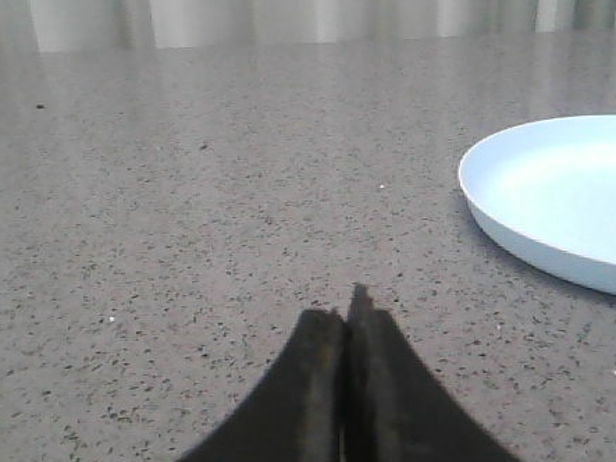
Q1. Between the spot at (202, 20) and the spot at (305, 341), which is further from where the shot was taken? Tell me briefly.
A1. The spot at (202, 20) is the farther one.

Q2. What's the distance to the spot at (430, 4) from the camera position? Tell me briefly.
A2. Estimated at 72.4 centimetres.

Q3. From the camera's point of view, is the spot at (524, 284) or the spot at (237, 16) farther away? Tell me briefly.
A3. It would be the spot at (237, 16).

Q4. In this photo, does the spot at (601, 113) lie less than 23 centimetres from the point the shot was taken from?
A4. No.

Q5. What depth does the camera see the spot at (296, 31) at? Tell me briefly.
A5. Roughly 73.8 centimetres from the viewpoint.

Q6. Next, the distance between the spot at (430, 4) and the spot at (601, 113). Tell me briefly.
A6. Looks like 31.0 centimetres.

